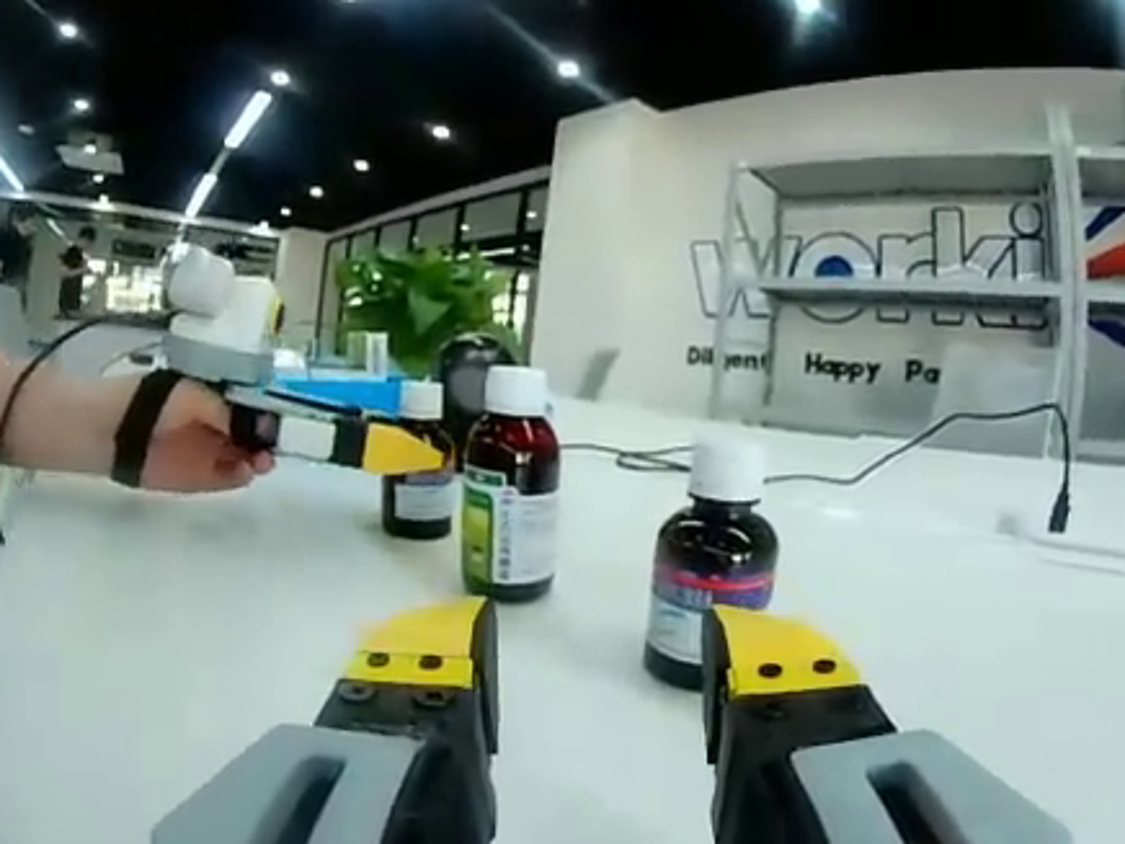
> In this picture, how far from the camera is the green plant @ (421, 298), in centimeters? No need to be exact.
83 cm
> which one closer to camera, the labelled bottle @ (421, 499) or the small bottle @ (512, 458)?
the small bottle
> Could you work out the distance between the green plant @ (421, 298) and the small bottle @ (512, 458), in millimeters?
653 mm
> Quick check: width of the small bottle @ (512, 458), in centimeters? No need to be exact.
4 cm
